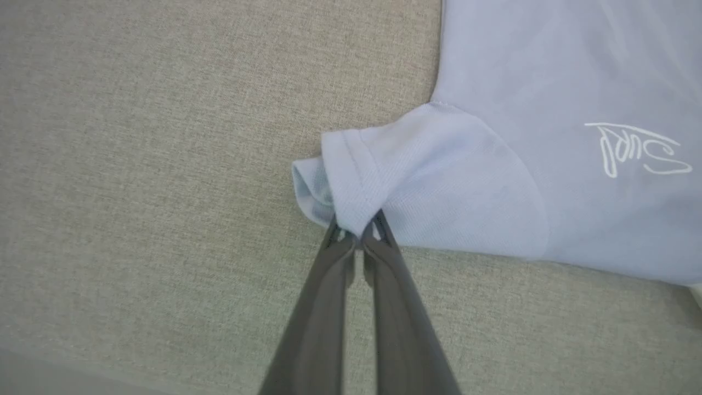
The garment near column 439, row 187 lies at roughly 118 mm from the camera.
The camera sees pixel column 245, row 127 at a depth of 148 mm.
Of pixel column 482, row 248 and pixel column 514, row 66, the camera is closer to pixel column 482, row 248.
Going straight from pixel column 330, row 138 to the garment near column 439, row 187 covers 52 mm.
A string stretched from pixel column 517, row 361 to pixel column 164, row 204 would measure 205 mm.
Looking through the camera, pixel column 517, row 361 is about 139 mm away.
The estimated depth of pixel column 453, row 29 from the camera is 170 mm.
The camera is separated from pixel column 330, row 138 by 112 mm.
